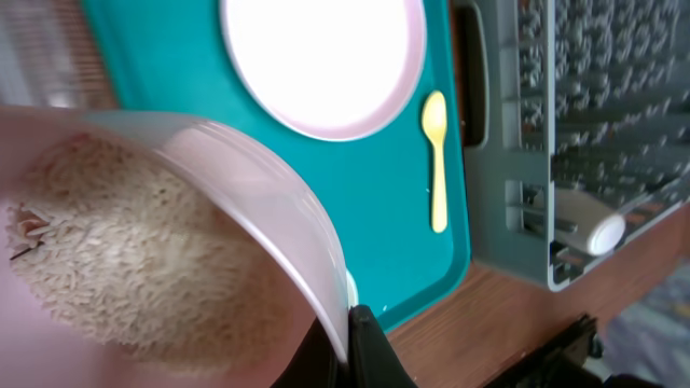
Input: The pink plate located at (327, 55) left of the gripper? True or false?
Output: true
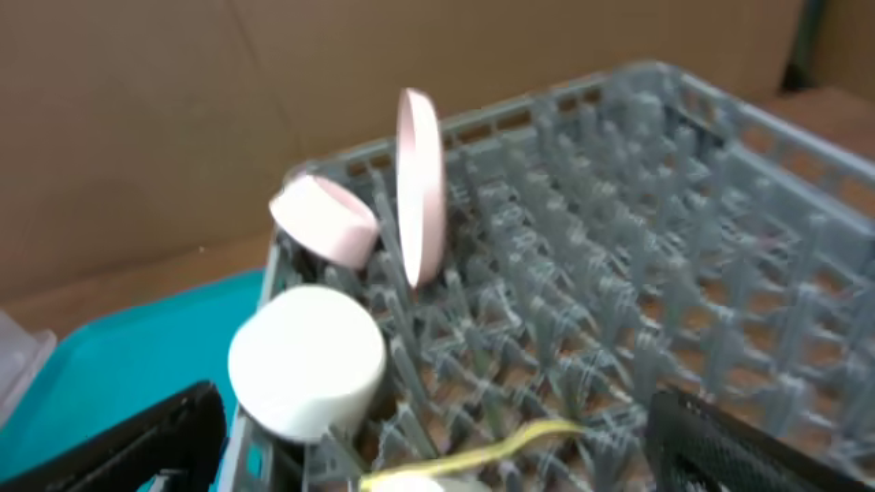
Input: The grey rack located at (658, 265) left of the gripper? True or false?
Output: false
